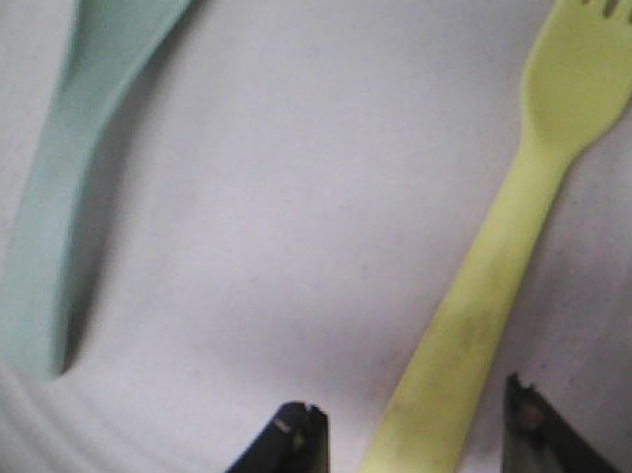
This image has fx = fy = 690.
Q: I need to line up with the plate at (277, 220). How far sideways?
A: Left by 0.035 m
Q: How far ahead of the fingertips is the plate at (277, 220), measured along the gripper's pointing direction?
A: 0.073 m
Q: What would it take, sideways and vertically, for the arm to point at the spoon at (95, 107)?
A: Left by 0.076 m, then up by 0.046 m
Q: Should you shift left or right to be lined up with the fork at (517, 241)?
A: Right
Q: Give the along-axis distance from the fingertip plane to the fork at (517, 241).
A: 0.058 m
